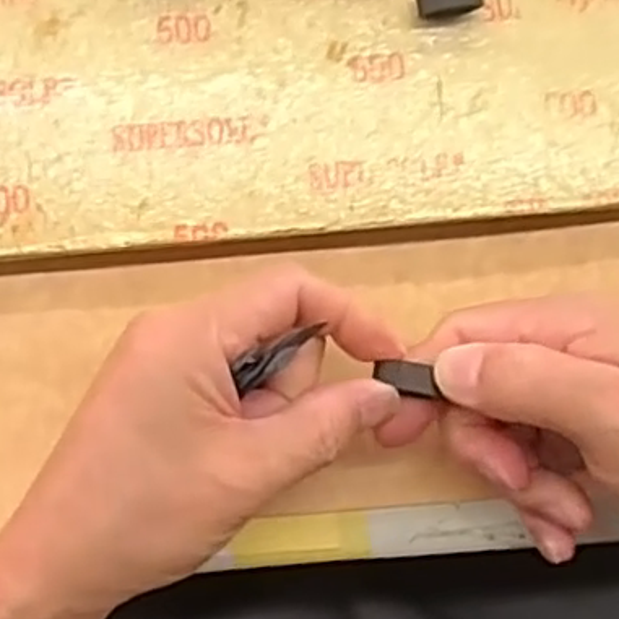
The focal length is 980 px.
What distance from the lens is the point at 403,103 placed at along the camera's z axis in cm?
33.9

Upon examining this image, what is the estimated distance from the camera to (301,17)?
337 mm

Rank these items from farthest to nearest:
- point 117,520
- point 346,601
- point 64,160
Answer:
point 346,601 → point 64,160 → point 117,520

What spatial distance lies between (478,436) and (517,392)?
29 millimetres

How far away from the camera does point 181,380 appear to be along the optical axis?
270 mm

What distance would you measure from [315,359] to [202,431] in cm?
5.0

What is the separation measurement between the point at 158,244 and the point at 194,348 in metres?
0.068

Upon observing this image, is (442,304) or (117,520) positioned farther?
(442,304)

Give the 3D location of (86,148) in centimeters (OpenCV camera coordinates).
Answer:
(-7.6, -5.5, 32.7)

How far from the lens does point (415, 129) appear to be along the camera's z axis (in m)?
0.338

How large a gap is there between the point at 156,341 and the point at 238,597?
0.269 meters

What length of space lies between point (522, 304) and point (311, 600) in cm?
25.5

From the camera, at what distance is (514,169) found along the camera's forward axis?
34.2cm

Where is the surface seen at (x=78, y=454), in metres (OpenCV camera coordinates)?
(-0.065, 0.041, 0.273)

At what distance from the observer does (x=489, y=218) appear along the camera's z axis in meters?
0.339

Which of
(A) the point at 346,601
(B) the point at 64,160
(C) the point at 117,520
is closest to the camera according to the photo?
(C) the point at 117,520

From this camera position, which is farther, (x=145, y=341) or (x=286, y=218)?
(x=286, y=218)

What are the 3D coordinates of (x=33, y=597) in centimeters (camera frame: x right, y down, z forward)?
(-7.7, 8.1, 26.9)

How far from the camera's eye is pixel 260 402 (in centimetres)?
29.2

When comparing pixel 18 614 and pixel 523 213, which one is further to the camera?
pixel 523 213

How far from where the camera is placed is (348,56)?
0.338 metres

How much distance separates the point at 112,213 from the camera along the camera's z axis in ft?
1.072

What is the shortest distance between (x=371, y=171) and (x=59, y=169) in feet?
0.348
